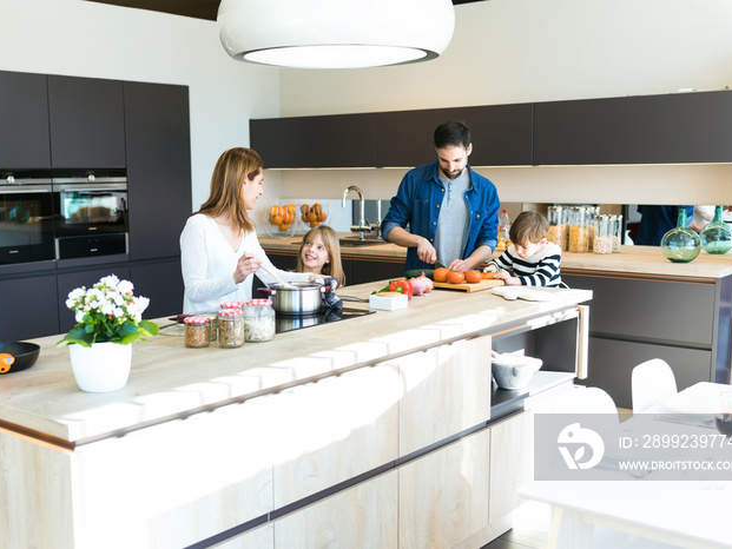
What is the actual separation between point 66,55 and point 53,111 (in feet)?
1.96

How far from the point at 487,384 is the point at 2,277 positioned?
300 cm

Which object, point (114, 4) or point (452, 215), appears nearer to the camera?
point (452, 215)

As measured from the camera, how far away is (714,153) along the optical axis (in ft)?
14.8

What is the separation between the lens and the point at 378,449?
2478 millimetres

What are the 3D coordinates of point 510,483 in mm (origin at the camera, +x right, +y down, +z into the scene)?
(558, 806, 3168)

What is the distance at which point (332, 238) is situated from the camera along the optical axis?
349cm

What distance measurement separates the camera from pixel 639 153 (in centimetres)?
474

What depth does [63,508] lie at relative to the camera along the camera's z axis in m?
1.69

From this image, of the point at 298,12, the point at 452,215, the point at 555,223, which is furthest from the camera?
the point at 555,223

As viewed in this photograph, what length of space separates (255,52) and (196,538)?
1.42 metres

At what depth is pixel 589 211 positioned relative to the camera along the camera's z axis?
5134 mm

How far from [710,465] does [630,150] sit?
3.13 m

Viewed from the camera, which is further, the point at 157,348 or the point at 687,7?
the point at 687,7

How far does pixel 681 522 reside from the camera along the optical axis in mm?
1697

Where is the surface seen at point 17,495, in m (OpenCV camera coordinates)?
(-0.78, 0.49, 1.81)

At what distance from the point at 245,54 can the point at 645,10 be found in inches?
132

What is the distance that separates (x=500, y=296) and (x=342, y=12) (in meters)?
1.57

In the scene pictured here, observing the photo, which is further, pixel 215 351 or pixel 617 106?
pixel 617 106

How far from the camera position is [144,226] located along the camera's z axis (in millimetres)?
5328

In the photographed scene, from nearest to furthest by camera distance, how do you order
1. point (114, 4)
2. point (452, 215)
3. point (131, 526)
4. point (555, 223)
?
point (131, 526) < point (452, 215) < point (555, 223) < point (114, 4)

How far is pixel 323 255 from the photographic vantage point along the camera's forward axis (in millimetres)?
3487

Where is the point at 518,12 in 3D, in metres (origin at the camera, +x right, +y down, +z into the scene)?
(1.00, -1.73, 5.44)
